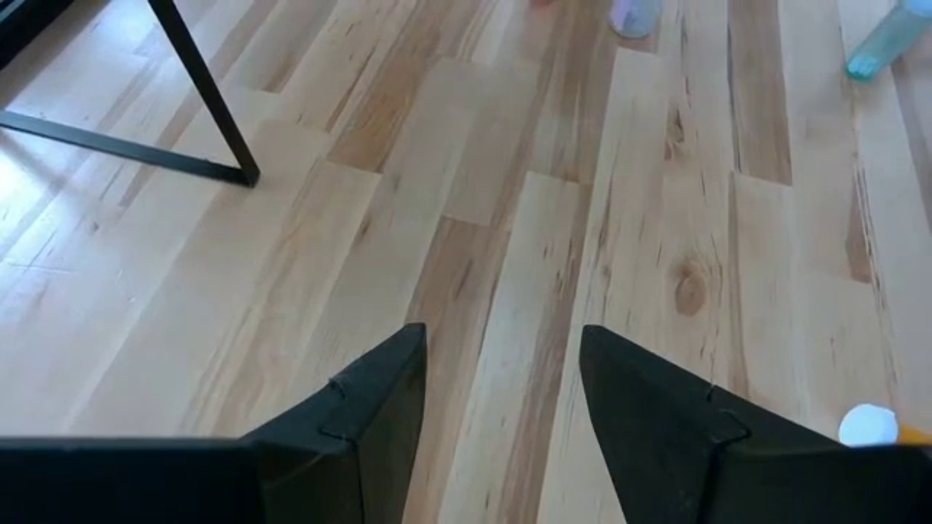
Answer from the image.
Robot: what's my move to the white cap at column 868, row 428 in my own frame, on all axes (mm)? Leave out the unit. Count right and up and forward as positive.
[183, -96, 90]

Robot: what's my move to the pale teal bottle at column 900, row 29 in my own frame, on all axes (mm)? Leave out the unit. Positive means right and up and forward.
[294, 100, 274]

